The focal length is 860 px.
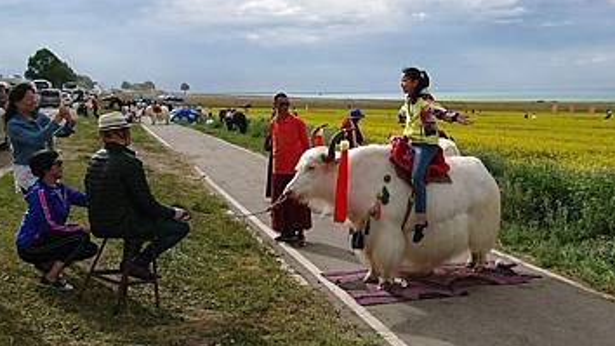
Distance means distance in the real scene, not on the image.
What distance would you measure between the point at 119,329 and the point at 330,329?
1.59 m

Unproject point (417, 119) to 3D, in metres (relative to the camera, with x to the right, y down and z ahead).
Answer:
(1.08, -0.53, 8.36)

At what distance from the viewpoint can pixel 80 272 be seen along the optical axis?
8469mm

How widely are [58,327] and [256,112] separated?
167 feet

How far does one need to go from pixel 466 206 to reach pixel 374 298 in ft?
4.89

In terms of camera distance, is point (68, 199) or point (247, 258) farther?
point (247, 258)

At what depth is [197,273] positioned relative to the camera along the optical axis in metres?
8.51

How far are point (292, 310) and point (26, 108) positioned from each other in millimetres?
3135

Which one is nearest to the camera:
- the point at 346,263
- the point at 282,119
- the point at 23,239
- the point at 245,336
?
the point at 245,336

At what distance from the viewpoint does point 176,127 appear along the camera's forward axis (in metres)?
42.0

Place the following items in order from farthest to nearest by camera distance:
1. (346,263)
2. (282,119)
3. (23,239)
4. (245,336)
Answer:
1. (282,119)
2. (346,263)
3. (23,239)
4. (245,336)

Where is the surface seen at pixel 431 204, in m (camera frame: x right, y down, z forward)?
(1.21, 0.31, 8.32)

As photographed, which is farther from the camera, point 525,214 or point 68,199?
point 525,214

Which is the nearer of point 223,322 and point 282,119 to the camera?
point 223,322

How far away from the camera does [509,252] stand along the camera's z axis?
1019cm

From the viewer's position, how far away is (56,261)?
765cm

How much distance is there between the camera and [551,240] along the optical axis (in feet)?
34.6

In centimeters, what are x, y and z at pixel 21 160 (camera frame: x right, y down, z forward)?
(-266, -11, 827)

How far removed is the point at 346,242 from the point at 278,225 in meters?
0.88

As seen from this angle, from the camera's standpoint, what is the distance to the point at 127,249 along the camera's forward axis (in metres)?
7.04

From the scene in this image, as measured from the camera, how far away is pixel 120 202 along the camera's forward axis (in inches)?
270

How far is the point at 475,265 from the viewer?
8.89 m
